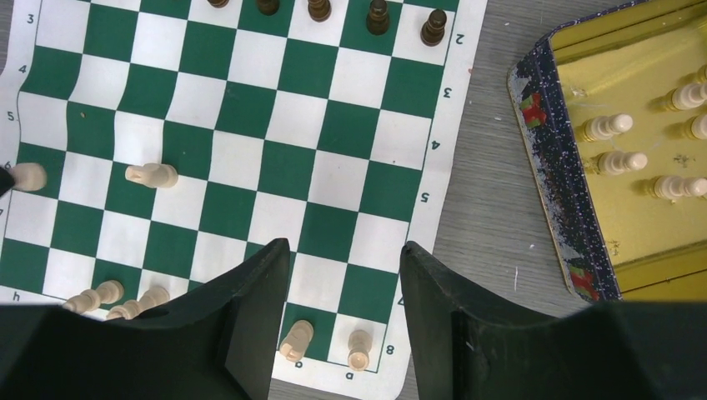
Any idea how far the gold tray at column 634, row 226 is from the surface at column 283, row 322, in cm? 25.0
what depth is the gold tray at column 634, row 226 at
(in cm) 23.8
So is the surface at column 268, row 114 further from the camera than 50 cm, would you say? Nope
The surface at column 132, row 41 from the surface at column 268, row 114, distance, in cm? 11.4
